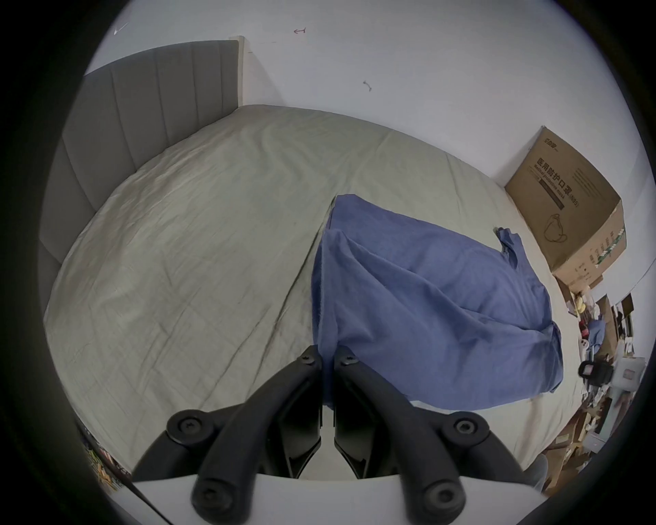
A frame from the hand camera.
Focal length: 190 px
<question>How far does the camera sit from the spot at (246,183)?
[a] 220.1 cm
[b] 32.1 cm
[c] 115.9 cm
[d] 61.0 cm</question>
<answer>b</answer>
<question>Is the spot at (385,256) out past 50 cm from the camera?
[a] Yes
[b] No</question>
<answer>b</answer>
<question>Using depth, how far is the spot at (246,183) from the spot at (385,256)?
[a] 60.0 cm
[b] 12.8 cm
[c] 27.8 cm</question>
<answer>c</answer>
